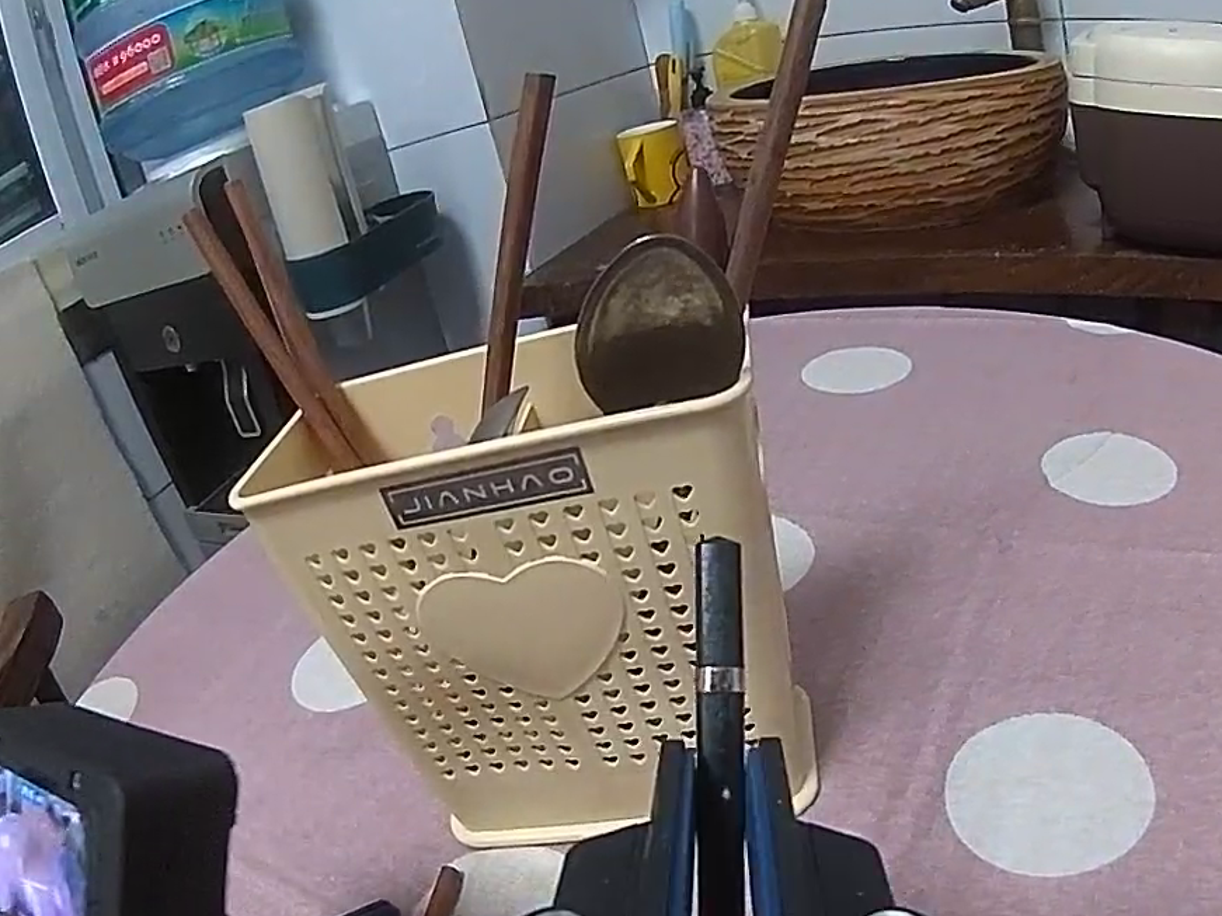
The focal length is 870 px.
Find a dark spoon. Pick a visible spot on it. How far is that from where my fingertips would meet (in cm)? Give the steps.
Where the fingertips would meet: at (725, 785), depth ≈ 12.9 cm
Dark spoon: at (658, 330), depth ≈ 18.2 cm
Forward = object depth - fingertip depth = 18.2 - 12.9 = 5.3 cm
Right of the fingertips ≈ -1.4 cm
Down from the fingertips ≈ -8.3 cm
Straight-line distance = sqrt(forward^2 + right^2 + down^2) = sqrt(5.3^2 + (-1.4)^2 + (-8.3)^2) = 9.9 cm
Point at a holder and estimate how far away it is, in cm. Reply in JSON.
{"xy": [518, 623], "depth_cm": 22.4}
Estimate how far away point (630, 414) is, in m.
0.187
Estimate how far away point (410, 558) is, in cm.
21.4
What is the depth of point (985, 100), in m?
0.662
